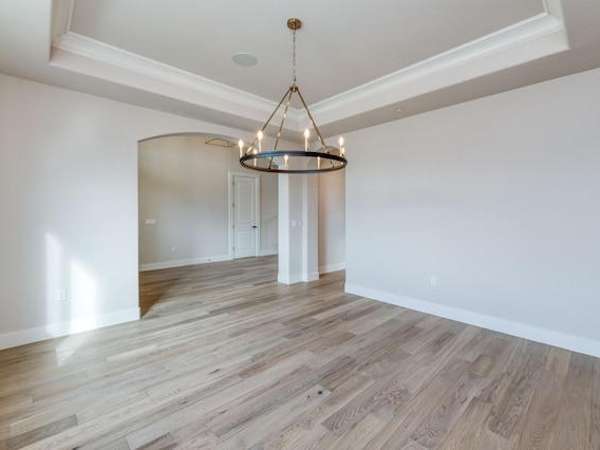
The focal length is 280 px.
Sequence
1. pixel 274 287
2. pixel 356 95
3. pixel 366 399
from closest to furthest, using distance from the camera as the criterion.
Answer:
1. pixel 366 399
2. pixel 356 95
3. pixel 274 287

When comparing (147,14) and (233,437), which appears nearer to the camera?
(233,437)

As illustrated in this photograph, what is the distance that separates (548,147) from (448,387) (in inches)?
104

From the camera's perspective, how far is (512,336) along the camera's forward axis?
10.3 feet

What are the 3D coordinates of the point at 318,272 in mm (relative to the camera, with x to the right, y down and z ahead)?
(404, 1019, 6099)

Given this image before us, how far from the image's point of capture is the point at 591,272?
2717mm

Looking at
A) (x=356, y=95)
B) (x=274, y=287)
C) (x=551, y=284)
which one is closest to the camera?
(x=551, y=284)

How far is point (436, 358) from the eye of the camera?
267 cm

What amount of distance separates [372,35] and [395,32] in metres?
0.21

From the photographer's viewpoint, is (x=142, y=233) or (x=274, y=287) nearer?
(x=274, y=287)

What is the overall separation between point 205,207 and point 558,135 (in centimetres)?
716

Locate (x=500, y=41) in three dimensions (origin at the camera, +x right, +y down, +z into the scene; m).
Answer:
(1.89, -1.73, 2.62)

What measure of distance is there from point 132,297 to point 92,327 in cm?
51

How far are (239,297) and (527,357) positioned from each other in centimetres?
373

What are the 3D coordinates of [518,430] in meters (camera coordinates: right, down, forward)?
(1.40, 1.32, 1.78)

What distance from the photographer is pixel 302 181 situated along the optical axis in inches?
222

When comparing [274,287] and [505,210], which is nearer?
[505,210]

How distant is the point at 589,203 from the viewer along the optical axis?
271 centimetres

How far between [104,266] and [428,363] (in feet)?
12.4

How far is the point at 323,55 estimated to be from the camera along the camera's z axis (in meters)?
2.97

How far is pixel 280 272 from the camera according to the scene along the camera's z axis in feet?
18.8

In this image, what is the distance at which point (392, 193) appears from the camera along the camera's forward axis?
4.29 metres

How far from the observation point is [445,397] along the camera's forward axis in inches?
82.9
